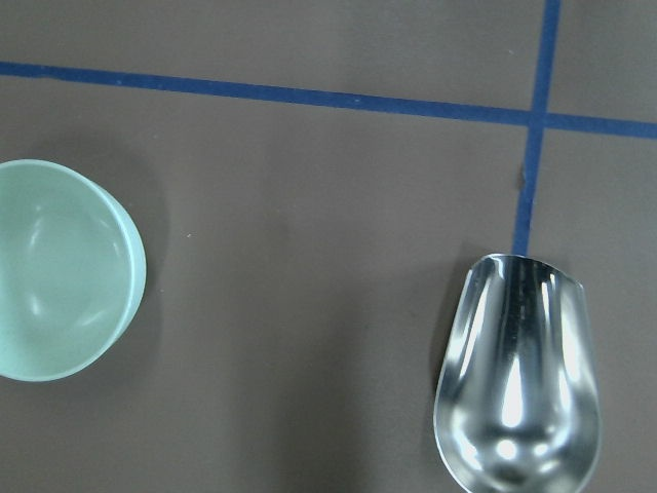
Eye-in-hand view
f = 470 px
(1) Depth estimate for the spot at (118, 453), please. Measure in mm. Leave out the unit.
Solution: 346
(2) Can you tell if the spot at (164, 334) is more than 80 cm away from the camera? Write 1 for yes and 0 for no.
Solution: 0
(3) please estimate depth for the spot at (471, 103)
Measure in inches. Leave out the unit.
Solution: 12.3
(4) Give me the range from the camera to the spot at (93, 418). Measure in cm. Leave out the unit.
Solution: 34.7
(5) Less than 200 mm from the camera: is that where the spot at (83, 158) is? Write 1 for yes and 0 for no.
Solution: 0
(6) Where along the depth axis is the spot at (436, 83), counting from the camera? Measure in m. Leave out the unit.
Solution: 0.314
